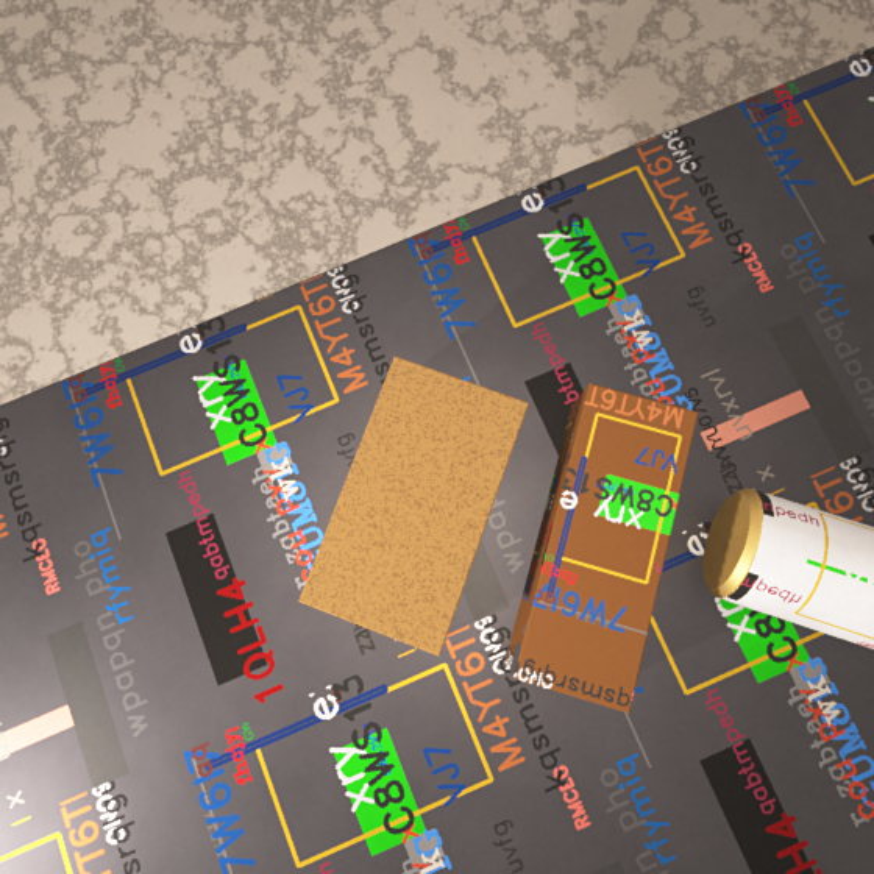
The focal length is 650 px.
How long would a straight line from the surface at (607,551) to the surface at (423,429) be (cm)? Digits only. 12.1
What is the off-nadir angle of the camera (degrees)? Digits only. 10
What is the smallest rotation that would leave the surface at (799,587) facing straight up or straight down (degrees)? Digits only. 29
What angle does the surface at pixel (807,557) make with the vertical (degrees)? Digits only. 90
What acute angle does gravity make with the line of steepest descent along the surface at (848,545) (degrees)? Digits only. 65
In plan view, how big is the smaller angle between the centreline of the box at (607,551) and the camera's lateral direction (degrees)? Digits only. 74
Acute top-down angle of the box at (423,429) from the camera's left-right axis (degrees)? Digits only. 70
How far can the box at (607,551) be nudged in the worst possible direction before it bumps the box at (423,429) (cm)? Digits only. 3.0
